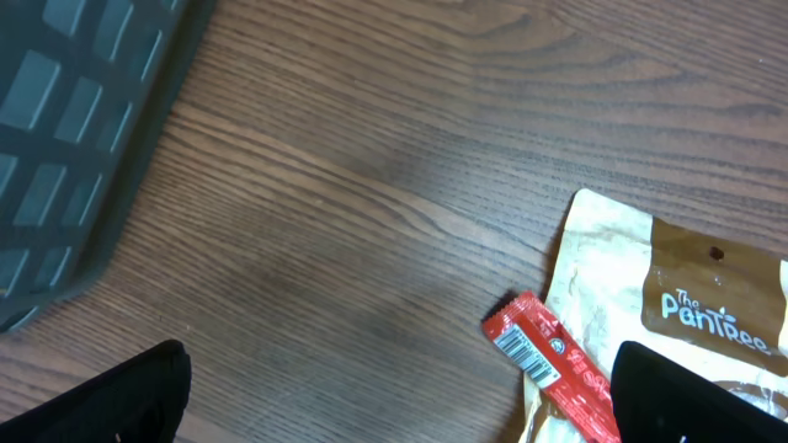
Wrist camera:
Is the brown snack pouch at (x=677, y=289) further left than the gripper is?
no
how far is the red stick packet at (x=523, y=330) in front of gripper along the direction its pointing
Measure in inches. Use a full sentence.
The approach-axis offset between the TCP and the red stick packet at (x=523, y=330) is 4 inches.
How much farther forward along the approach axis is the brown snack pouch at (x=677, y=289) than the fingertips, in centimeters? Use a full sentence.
In the pointing direction, the distance still to close between the jaws and the brown snack pouch at (x=677, y=289) is 9 centimeters.
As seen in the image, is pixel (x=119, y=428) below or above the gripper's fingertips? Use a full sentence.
In the image, pixel (x=119, y=428) is below the gripper's fingertips.
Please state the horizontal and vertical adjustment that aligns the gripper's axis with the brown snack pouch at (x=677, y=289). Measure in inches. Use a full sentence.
The in-plane displacement from the gripper axis to the brown snack pouch at (x=677, y=289) amounts to 6 inches right and 2 inches down.
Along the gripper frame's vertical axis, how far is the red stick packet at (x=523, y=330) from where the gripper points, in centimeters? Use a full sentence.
The up/down move of the end effector in its own frame that lines it up with the red stick packet at (x=523, y=330) is 7 centimeters down.
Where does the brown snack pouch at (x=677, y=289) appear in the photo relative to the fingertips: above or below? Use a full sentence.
In the photo, the brown snack pouch at (x=677, y=289) is above the fingertips.
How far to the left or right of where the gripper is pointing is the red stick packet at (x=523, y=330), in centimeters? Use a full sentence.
Relative to the jaws, the side-to-side position of the red stick packet at (x=523, y=330) is 7 centimeters right.
